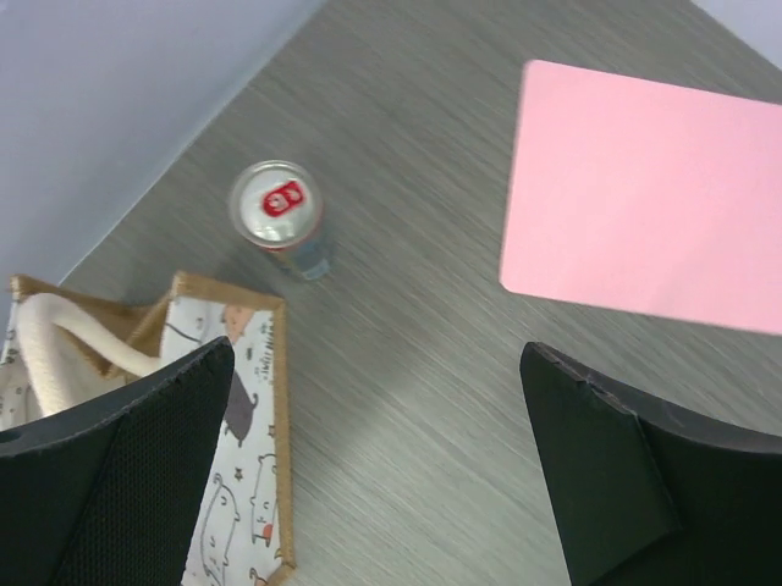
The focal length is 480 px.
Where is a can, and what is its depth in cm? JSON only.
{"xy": [275, 202], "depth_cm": 27.4}
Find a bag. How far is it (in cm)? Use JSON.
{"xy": [113, 342], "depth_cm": 22.3}
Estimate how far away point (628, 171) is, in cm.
43.2
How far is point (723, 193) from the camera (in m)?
0.43
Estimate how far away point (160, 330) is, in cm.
25.0
